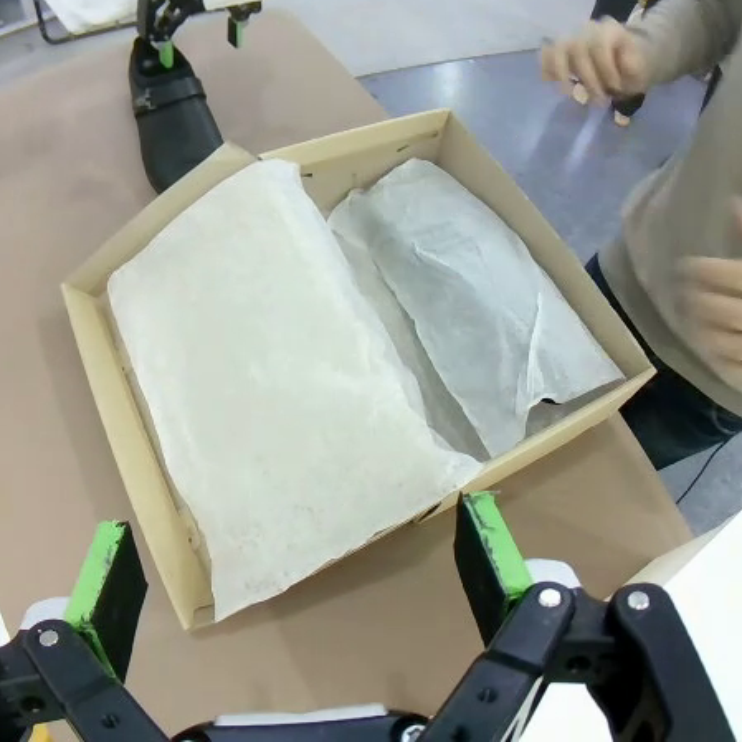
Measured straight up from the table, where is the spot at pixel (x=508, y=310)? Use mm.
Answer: about 94 millimetres
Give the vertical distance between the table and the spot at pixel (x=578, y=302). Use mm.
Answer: about 80 millimetres
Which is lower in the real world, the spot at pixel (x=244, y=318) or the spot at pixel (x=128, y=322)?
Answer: the spot at pixel (x=128, y=322)
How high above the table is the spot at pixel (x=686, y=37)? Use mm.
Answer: about 264 millimetres
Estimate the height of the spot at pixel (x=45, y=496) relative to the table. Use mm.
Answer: about 0 millimetres
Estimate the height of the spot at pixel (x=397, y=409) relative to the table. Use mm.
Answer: about 118 millimetres
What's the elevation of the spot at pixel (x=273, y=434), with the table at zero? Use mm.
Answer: about 69 millimetres
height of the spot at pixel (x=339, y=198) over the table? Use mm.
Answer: about 34 millimetres
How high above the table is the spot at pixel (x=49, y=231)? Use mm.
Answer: about 0 millimetres
